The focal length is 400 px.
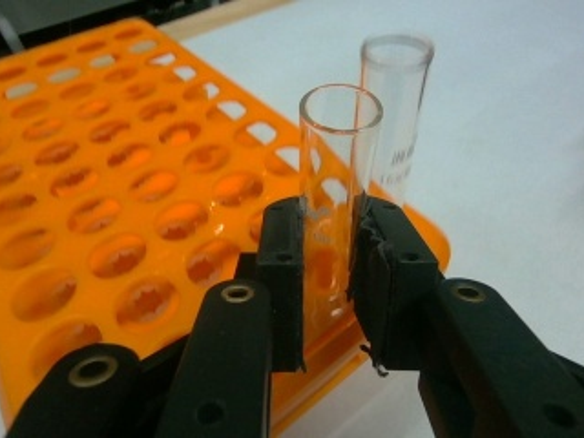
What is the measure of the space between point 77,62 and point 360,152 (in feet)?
0.690

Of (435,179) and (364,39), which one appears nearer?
(435,179)

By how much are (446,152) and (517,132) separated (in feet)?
0.158

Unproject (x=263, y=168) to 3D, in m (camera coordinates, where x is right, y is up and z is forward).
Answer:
(-0.011, 0.019, 0.148)

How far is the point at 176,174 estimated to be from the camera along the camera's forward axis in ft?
0.491

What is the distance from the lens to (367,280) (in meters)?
0.083

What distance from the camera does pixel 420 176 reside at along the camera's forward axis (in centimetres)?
21.0

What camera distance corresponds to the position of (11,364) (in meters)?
0.102

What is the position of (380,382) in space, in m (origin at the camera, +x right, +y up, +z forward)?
(0.031, -0.058, 0.140)

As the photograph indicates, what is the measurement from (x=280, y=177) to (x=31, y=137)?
0.117 m

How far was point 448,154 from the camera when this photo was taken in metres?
0.221

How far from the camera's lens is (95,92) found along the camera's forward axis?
19.3 cm

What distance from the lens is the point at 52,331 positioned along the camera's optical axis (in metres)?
0.108

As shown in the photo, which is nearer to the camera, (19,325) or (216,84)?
(19,325)

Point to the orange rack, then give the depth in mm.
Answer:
(88,183), 153 mm

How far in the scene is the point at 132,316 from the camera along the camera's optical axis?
113mm

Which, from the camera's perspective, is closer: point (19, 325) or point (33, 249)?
point (19, 325)

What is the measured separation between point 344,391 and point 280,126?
0.105 m
